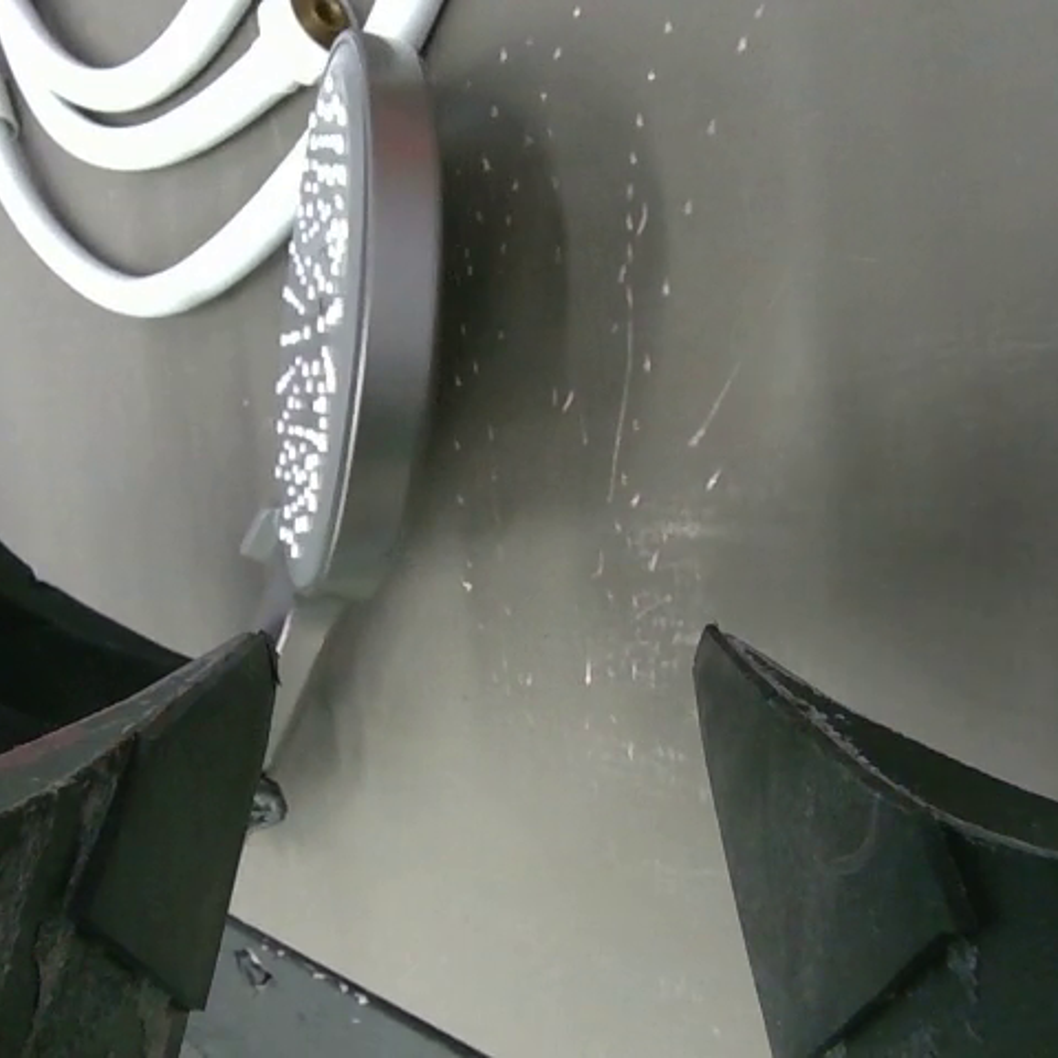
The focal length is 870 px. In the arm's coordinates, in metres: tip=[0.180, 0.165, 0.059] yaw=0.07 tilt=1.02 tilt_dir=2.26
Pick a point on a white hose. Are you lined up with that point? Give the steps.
White hose: at (113, 89)
Spot straight below the gripper: (649, 612)
Gap right in the picture: about -0.206 m
Gap up in the picture: about 0.157 m
Picture right, in the arm's axes = (cos(yaw), sin(yaw)) = (cos(0.07), sin(0.07)) = (0.998, 0.070)
Picture up, in the arm's axes = (-sin(yaw), cos(yaw)) = (-0.070, 0.998)
Move = gap right * picture right + gap up * picture up = -0.206 * (0.998, 0.070) + 0.157 * (-0.070, 0.998) = (-0.217, 0.142) m
Target = tip + move = (0.180, 0.165) + (-0.217, 0.142) = (-0.037, 0.307) m
Distance to move = sqrt((-0.217)^2 + 0.142^2) = 0.259 m
Lined up (within 0.02 m)? 0.259 >= 0.02, so no
